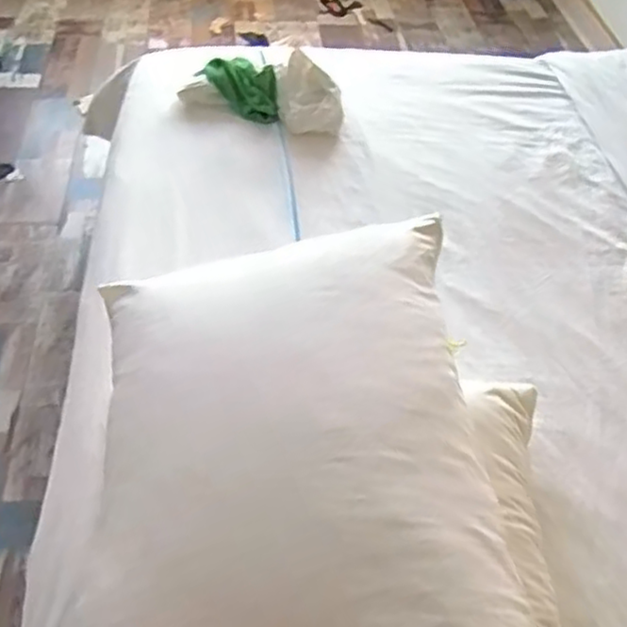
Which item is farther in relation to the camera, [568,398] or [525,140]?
[525,140]

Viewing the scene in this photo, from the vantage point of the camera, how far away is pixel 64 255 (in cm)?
172.4

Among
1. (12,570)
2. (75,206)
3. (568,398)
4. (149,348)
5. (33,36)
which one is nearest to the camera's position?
(149,348)

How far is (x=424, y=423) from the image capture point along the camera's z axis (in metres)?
0.612

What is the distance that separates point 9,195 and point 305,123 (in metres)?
0.954

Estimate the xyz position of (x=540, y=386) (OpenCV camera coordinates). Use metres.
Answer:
(0.323, 0.102, 1.009)

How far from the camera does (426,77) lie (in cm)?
152.5

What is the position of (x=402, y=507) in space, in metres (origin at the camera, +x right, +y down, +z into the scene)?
(0.068, 0.148, 0.553)

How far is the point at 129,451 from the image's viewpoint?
63.9cm

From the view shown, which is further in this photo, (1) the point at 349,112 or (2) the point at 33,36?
(2) the point at 33,36

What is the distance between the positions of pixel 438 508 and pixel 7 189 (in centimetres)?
164.4

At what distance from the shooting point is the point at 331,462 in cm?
57.2

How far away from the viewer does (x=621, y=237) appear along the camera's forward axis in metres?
1.199

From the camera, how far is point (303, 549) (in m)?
0.532

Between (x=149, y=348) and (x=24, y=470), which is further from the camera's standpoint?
(x=24, y=470)

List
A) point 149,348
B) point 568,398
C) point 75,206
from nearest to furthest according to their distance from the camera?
point 149,348 < point 568,398 < point 75,206

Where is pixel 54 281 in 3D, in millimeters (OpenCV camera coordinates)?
(-616, -78, 1677)

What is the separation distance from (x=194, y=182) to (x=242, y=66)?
30.0 cm

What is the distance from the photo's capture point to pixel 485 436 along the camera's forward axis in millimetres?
796

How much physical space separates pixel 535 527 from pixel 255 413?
1.145 ft

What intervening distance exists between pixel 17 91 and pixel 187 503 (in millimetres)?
1877

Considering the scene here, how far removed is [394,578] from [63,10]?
2.388m

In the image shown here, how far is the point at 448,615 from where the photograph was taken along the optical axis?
511mm
